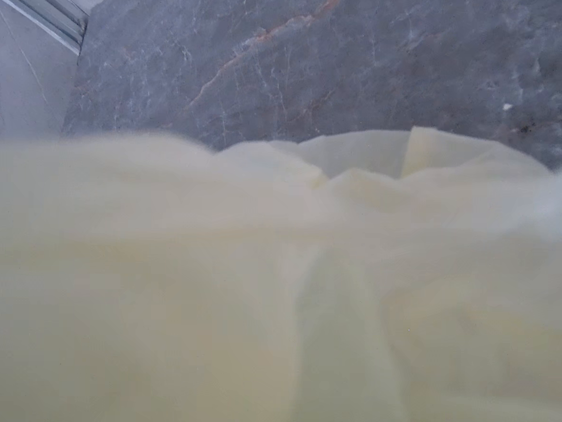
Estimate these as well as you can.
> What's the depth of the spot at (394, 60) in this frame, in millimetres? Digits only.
174
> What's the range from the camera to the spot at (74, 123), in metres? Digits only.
0.347
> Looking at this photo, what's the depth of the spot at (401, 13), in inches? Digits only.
7.1
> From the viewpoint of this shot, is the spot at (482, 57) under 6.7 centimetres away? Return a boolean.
False
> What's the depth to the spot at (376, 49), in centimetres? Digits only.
18.2
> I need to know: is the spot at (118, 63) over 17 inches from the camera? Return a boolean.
False
